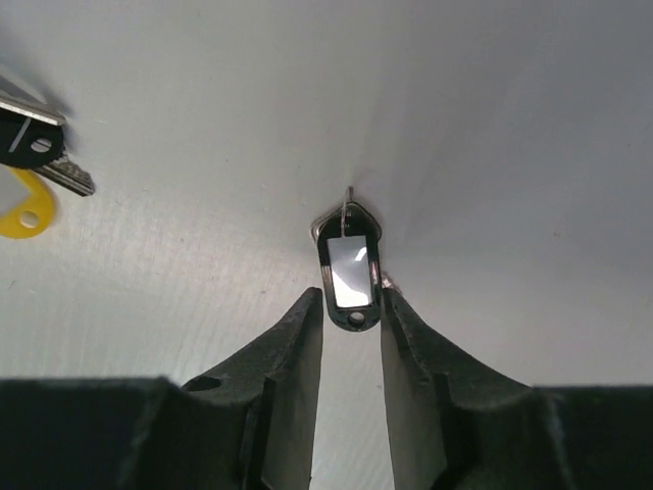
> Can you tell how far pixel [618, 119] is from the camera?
0.144 meters from the camera.
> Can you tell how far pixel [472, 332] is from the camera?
0.176 meters from the camera.
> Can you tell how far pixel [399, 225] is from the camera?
0.161 meters from the camera.
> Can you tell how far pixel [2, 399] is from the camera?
0.035 meters from the camera.
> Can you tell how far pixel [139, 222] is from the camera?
0.165 meters from the camera.
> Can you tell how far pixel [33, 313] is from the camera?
0.182 meters from the camera.
